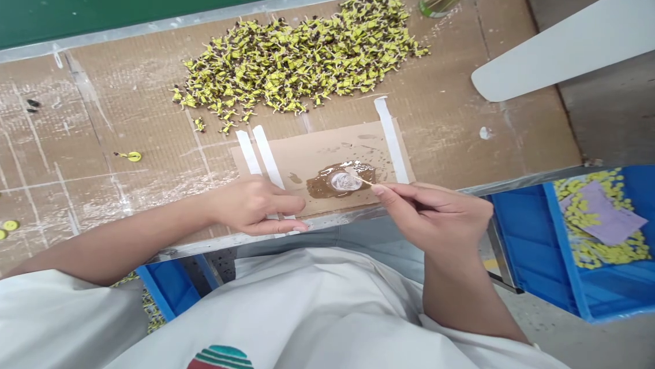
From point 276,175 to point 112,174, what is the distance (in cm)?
23.3

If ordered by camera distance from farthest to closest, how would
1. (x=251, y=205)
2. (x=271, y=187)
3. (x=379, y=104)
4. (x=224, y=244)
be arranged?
(x=379, y=104)
(x=224, y=244)
(x=271, y=187)
(x=251, y=205)

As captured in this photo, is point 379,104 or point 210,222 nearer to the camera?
point 210,222

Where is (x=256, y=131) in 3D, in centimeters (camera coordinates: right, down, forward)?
(-9.9, -10.1, 23.7)

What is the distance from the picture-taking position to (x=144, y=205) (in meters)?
0.20

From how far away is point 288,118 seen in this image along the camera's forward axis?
0.816ft

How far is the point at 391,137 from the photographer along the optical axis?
28.7cm

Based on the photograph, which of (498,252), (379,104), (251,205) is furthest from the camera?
(498,252)

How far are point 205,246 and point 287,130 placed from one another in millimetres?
253

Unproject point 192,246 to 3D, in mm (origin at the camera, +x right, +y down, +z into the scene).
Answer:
(-193, 121, 227)

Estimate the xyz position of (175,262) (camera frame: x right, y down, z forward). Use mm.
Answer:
(-407, 283, 414)

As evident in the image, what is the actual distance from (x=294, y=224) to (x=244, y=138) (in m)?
0.17

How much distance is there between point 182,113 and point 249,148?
11.4 centimetres

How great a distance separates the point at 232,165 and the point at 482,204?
0.887 feet

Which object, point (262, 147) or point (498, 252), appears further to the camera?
point (498, 252)

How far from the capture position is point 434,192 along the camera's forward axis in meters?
0.21

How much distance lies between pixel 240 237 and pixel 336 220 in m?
0.14

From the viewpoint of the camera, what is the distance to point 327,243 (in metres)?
0.41

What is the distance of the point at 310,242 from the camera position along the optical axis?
1.315ft

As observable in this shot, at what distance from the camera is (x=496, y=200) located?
65.0 centimetres

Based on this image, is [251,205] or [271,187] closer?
[251,205]

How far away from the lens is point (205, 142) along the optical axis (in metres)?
0.22

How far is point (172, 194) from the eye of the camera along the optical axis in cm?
21.3
